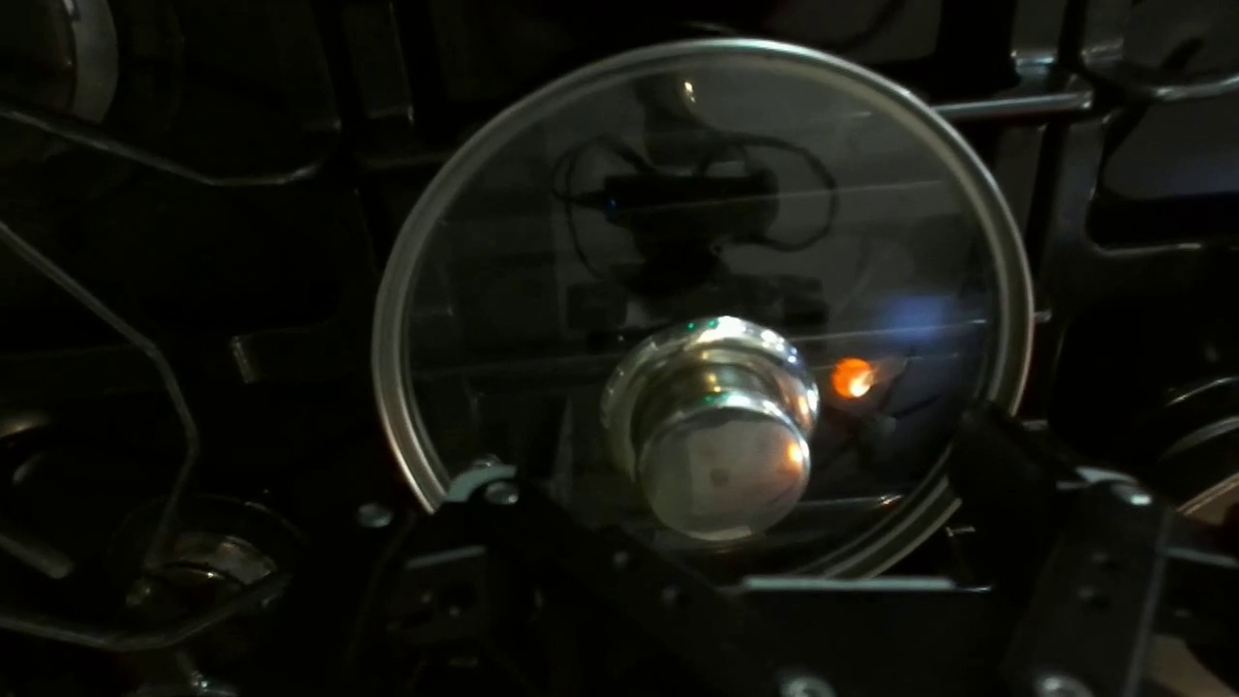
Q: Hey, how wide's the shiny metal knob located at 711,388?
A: Approximately 2.1 in.
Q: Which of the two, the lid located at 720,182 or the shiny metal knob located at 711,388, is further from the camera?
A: The lid.
